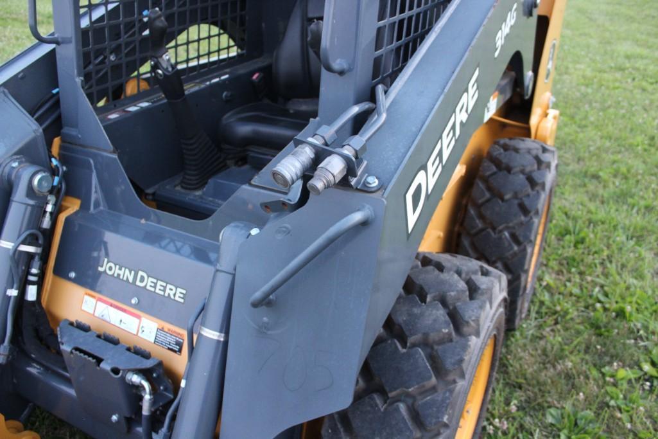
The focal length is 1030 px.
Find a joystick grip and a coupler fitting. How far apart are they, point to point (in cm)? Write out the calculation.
Joystick grip: at (157, 33), depth ≈ 321.1 cm
Coupler fitting: at (296, 163), depth ≈ 225.1 cm
Difference in the image plane ≈ 65.3 cm
Depth difference = 321.1 − 225.1 = 96.0 cm
Total distance = √(difference in the image plane² + depth difference²) = √(65.3² + 96.0²) = 116.1 cm
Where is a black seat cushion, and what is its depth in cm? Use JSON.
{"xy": [262, 126], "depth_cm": 363.1}
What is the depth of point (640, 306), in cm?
419.7
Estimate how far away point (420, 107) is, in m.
2.567
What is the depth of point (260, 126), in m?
3.631
